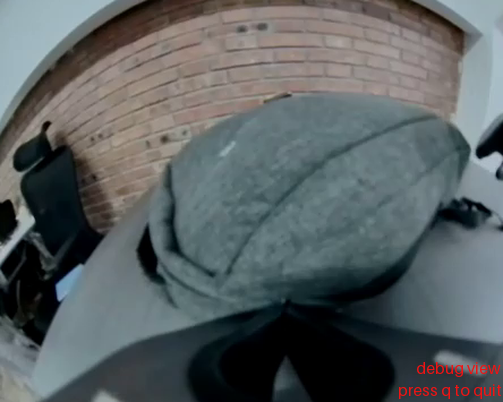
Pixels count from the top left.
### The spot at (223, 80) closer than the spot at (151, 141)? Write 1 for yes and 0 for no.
1

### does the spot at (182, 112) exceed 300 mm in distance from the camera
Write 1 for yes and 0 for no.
1

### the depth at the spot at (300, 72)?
562 mm

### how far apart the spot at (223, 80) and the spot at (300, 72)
288 mm

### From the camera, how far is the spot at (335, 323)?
62 mm

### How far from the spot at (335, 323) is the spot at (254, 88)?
734 mm

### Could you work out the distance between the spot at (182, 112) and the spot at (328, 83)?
581 mm

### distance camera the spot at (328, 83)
571 mm

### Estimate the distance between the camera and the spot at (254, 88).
608 mm

